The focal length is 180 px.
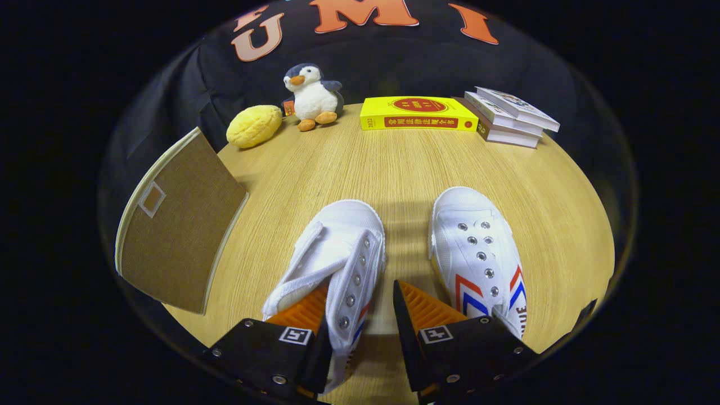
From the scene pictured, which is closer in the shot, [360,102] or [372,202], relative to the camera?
[372,202]

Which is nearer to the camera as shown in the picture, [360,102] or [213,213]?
[213,213]

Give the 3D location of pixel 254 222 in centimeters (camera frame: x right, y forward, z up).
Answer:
(-17.7, 25.4, -2.3)

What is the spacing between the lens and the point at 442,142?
31.4 centimetres

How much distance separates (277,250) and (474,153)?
1.210ft

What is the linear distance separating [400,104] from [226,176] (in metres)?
0.408

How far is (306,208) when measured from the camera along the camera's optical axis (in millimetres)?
257

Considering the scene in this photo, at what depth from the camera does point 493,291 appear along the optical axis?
0.350 feet

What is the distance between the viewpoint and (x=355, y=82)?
0.507 meters

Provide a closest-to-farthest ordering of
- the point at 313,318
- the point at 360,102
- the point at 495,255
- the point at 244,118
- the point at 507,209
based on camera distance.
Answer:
the point at 313,318
the point at 495,255
the point at 507,209
the point at 244,118
the point at 360,102

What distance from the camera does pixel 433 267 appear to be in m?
0.174

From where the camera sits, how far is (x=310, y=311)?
0.093 m

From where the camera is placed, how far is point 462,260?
0.436 ft

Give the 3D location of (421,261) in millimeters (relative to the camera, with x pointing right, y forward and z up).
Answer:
(58, 183, -63)

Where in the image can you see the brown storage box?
(180, 225)

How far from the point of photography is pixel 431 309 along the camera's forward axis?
0.094 m

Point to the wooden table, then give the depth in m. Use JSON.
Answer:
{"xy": [394, 169], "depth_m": 0.283}

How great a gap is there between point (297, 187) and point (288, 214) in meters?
0.062

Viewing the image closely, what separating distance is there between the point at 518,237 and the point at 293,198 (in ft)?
1.087
